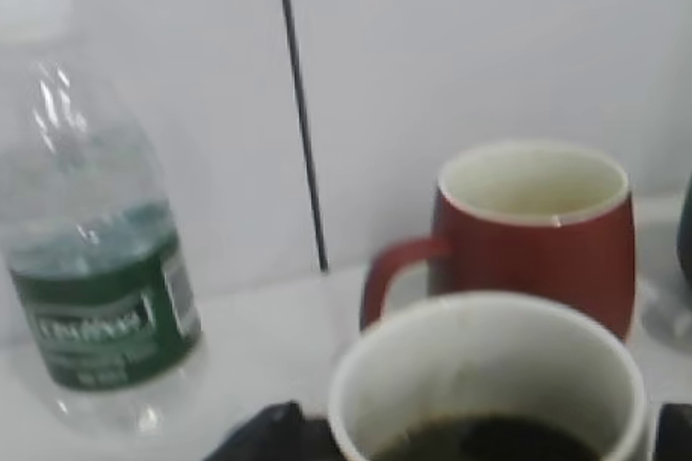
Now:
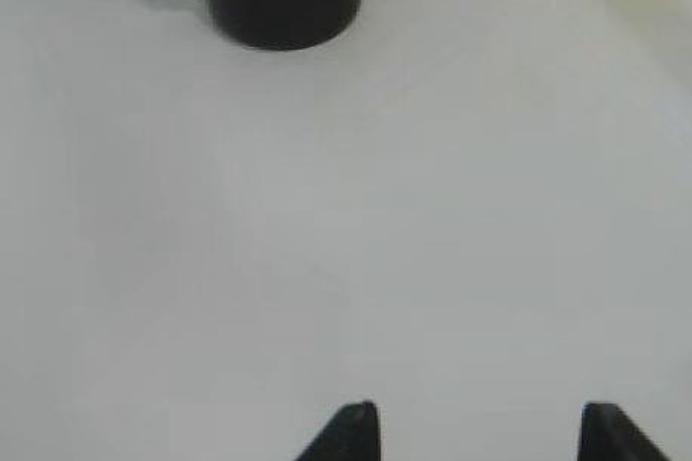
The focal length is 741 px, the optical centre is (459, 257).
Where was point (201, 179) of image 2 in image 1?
out of view
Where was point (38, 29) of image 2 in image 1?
out of view
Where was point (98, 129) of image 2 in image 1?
out of view
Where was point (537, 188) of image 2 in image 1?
out of view
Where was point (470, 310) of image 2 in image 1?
out of view
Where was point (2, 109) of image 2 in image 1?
out of view
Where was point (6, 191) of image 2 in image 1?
out of view
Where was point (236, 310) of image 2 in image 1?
out of view
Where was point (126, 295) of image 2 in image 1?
out of view
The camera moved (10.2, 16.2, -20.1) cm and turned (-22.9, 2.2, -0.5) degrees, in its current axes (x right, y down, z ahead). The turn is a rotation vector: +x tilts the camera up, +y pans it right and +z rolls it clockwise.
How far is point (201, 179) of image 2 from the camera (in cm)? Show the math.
Same point in image 1: out of view, so can't triangulate
Depth by eye ≈ 37.4 cm
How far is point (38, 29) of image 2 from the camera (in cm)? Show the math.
Same point in image 1: out of view, so can't triangulate
Depth by eye ≈ 44.4 cm
